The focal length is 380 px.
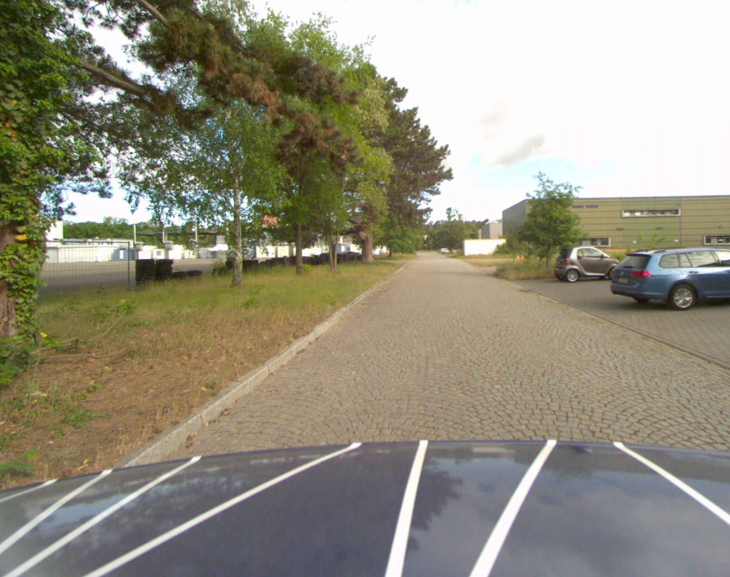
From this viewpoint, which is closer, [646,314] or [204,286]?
[646,314]

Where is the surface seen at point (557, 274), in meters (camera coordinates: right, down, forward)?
(8.86, -0.59, 16.00)

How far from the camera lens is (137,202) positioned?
39.5 ft

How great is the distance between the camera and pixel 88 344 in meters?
6.22

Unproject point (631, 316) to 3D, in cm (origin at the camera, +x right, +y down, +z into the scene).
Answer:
(654, 72, 842)

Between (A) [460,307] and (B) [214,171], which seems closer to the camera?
(A) [460,307]

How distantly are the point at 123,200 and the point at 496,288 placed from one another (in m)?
13.1

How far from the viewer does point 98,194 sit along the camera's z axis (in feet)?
35.2

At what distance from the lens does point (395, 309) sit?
10826 millimetres

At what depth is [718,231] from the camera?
197 ft

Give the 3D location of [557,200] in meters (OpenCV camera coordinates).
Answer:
(10.21, -4.61, 18.23)

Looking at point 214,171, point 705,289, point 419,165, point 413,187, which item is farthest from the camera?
point 419,165

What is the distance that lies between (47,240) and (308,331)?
4.17 m

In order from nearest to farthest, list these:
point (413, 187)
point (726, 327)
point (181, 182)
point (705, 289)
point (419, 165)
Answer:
point (726, 327), point (705, 289), point (181, 182), point (413, 187), point (419, 165)

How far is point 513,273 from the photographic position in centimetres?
1872

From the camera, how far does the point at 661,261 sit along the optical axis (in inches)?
318

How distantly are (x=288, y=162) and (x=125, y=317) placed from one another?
448 cm

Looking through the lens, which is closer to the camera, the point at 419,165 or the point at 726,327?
the point at 726,327

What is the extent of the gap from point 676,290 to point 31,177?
1125 cm

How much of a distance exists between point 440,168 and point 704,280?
827 inches

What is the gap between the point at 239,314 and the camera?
8636 millimetres

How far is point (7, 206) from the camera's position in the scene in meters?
4.18

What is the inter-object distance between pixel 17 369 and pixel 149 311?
599cm
